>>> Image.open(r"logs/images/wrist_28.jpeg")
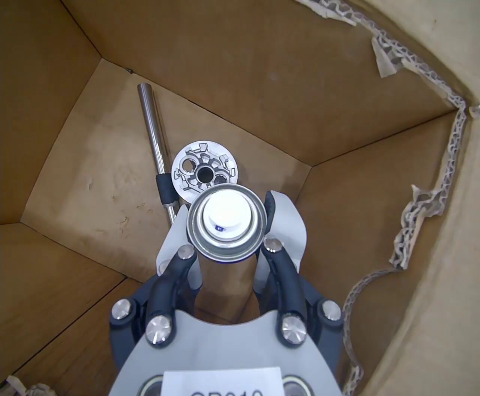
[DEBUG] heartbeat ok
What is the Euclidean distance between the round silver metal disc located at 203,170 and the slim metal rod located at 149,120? 0.094 metres
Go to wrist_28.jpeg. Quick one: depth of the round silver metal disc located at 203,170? 0.178 metres
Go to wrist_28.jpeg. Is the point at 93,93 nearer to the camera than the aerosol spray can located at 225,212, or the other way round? The aerosol spray can located at 225,212
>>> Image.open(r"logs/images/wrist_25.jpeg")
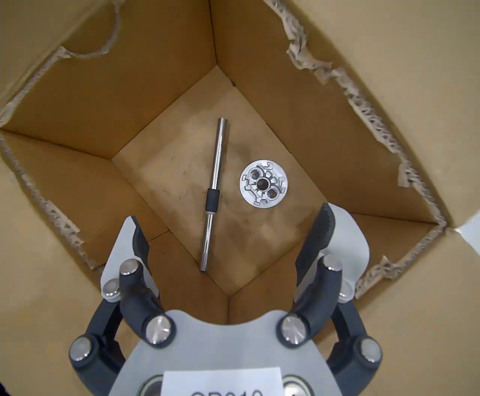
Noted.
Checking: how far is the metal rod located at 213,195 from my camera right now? 0.258 metres
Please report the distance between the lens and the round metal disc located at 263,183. 0.267 metres
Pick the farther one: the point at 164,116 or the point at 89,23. The point at 164,116
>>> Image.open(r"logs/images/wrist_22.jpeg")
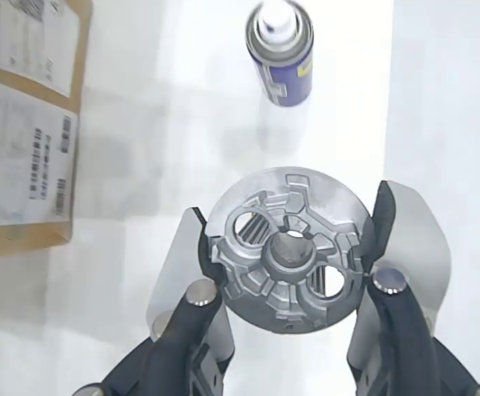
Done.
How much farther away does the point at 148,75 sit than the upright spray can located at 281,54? 0.126 metres
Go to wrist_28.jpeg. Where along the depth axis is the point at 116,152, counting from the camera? 0.210 metres
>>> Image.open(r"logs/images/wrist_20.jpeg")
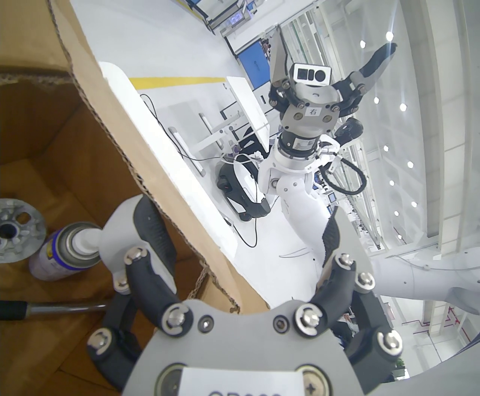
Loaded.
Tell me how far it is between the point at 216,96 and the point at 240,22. 4.706 metres
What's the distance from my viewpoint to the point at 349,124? 1.629 metres
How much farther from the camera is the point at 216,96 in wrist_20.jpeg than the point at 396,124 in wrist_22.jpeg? 2.099 metres
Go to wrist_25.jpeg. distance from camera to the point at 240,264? 0.279 metres
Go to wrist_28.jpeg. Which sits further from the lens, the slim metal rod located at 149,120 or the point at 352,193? The slim metal rod located at 149,120
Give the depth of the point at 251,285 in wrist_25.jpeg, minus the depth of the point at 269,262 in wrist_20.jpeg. -2.011 metres
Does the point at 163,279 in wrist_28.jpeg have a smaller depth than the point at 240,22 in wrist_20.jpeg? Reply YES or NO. YES
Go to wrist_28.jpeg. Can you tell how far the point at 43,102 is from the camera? 0.164 metres
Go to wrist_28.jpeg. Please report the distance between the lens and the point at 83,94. 0.206 metres
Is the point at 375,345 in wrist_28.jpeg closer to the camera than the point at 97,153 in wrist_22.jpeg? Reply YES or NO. YES
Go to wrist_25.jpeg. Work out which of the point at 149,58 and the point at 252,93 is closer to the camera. The point at 149,58
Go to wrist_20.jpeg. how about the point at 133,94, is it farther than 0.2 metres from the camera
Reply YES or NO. YES
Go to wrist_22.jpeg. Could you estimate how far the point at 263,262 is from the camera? 0.114 metres
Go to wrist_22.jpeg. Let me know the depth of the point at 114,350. 0.340 metres
